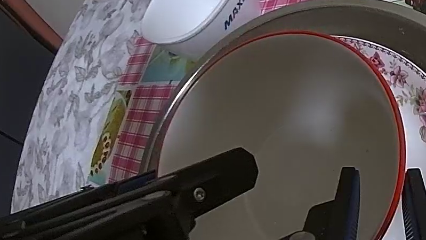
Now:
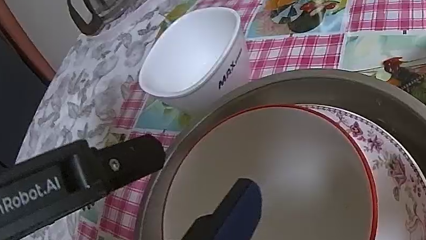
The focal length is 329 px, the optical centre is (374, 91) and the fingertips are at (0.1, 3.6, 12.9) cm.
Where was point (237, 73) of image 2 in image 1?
[245, 12]
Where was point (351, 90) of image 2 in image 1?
[371, 19]
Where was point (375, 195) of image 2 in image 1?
[402, 132]
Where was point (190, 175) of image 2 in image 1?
[191, 118]
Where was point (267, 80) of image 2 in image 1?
[278, 13]
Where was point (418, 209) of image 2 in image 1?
out of view
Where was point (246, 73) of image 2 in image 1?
[255, 12]
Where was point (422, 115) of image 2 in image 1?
out of view
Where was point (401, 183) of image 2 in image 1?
out of view
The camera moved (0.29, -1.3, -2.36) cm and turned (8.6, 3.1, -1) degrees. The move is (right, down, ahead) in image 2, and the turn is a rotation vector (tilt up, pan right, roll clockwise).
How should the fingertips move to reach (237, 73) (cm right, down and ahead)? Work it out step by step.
Same point in image 1: (245, 12)
Lens distortion: too large to triangulate
Depth ≈ 27.9 cm
Right of the camera ≈ -12.4 cm
Down from the camera ≈ -1.6 cm
Offset = (right, down, depth) - fingertips = (-12.4, -1.6, 27.9) - (0.1, 3.6, 12.9) = (-12.5, -5.2, 15.0) cm
Is that point where the fingertips would close? no
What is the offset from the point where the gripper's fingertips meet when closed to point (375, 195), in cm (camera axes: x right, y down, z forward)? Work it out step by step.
Same point in image 1: (402, 132)
Lens distortion: too large to triangulate
Depth ≈ 12.7 cm
Right of the camera ≈ 0.0 cm
Down from the camera ≈ 4.2 cm
Offset = (right, down, depth) - fingertips = (0.0, 4.2, 12.7) - (0.1, 3.6, 12.9) = (-0.1, 0.6, -0.2) cm
Is that point where the fingertips would close? yes
